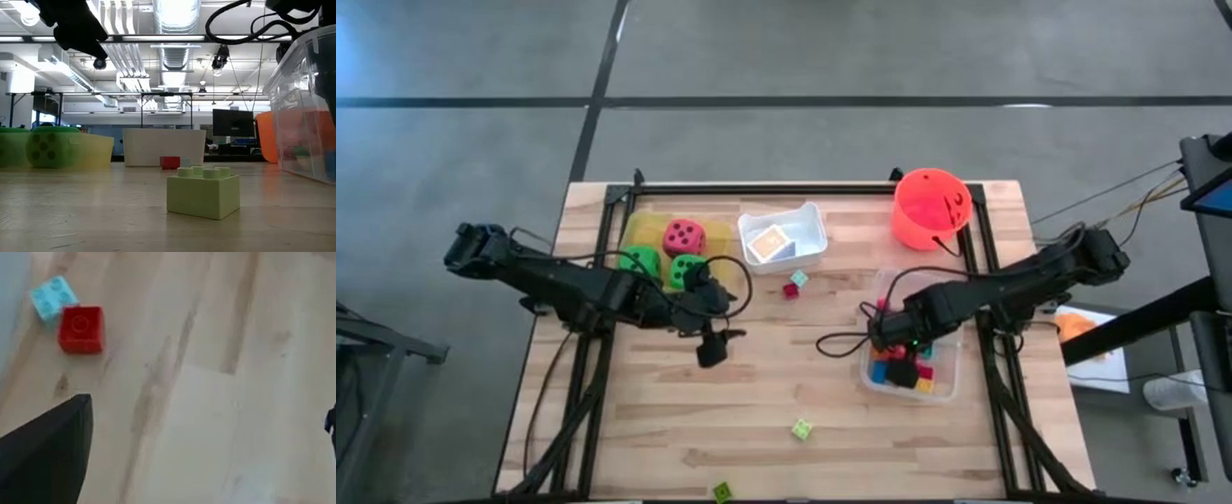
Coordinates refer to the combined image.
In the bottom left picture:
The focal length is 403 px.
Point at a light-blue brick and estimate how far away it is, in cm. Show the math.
Location: (52, 298)
Edges: (38, 311), (70, 289)
Size in the image = √((70 - 38)² + (311 - 289)²) = 39 px
True size ≈ 3.2 cm
Distance from the camera = focal length · true size / size in the image = 403 · 3.2 / 39 = 33.1 cm
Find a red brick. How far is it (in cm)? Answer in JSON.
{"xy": [81, 329], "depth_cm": 31.7}
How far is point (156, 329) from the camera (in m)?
0.335
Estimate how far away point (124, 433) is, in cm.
29.4
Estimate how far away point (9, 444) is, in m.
0.075
